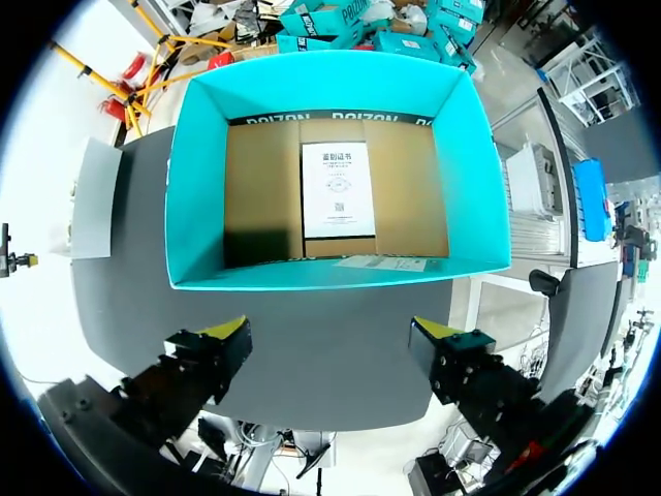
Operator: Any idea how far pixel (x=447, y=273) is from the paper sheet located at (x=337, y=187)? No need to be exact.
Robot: Approximately 0.22 meters
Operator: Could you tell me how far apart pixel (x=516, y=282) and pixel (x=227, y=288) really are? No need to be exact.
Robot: Approximately 1.14 meters
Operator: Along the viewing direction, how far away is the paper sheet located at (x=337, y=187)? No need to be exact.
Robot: Approximately 0.34 meters
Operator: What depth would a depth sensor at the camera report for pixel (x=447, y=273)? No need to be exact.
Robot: Approximately 0.21 meters
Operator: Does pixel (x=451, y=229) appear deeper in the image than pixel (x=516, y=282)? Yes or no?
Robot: No
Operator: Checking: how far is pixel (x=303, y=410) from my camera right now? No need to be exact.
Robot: Approximately 0.36 meters
